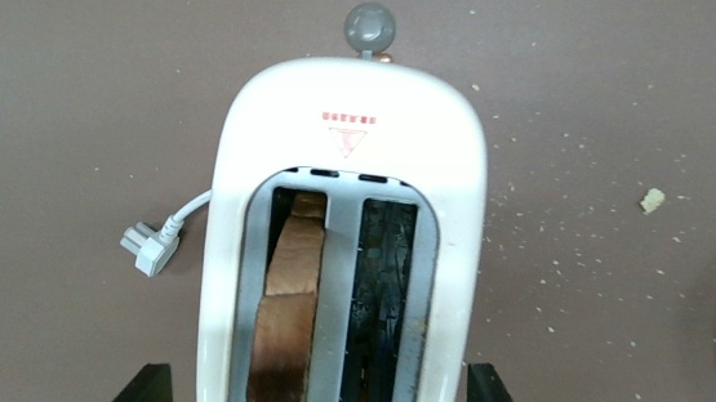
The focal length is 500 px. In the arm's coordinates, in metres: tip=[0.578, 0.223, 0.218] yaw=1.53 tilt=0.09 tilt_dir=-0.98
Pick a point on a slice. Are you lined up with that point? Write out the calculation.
Slice: at (288, 349)
Going straight down, the gripper lands at: (342, 296)
Error right in the picture ≈ -0.010 m
Error up in the picture ≈ 0.009 m, ignoring height (the point only appears below the landing spot because of the viewpoint)
Picture right, in the arm's axes = (cos(yaw), sin(yaw)) = (cos(1.53), sin(1.53)) = (0.041, 0.999)
Picture up, in the arm's axes = (-sin(yaw), cos(yaw)) = (-0.999, 0.041)
Move = error right × picture right + error up × picture up = -0.010 × (0.041, 0.999) + 0.009 × (-0.999, 0.041) = (-0.009, -0.010) m
New position = tip + move = (0.578, 0.223) + (-0.009, -0.010) = (0.569, 0.213) m
Length of the move = √((-0.009)² + (-0.010)²) = 0.013 m
Lined up (within 0.02 m)? 0.013 < 0.02, so yes
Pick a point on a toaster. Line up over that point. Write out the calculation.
Toaster: at (345, 142)
Going straight down, the gripper lands at: (342, 296)
Error right in the picture ≈ 0.004 m
Error up in the picture ≈ 0.072 m
Picture right, in the arm's axes = (cos(yaw), sin(yaw)) = (cos(1.53), sin(1.53)) = (0.041, 0.999)
Picture up, in the arm's axes = (-sin(yaw), cos(yaw)) = (-0.999, 0.041)
Move = error right × picture right + error up × picture up = 0.004 × (0.041, 0.999) + 0.072 × (-0.999, 0.041) = (-0.072, 0.007) m
New position = tip + move = (0.578, 0.223) + (-0.072, 0.007) = (0.506, 0.230) m
Length of the move = √((-0.072)² + 0.007²) = 0.072 m
Lined up before the move (within 0.02 m)? 0.072 ≥ 0.02, so no
